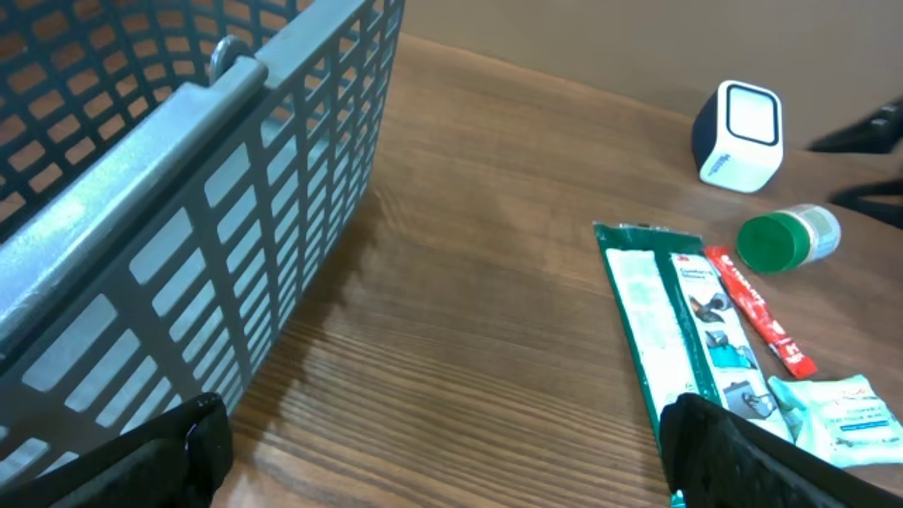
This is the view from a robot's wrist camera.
- gap between jaw tips and the basket at <212, 212>, in centimetres? A rough figure will do.
= 13
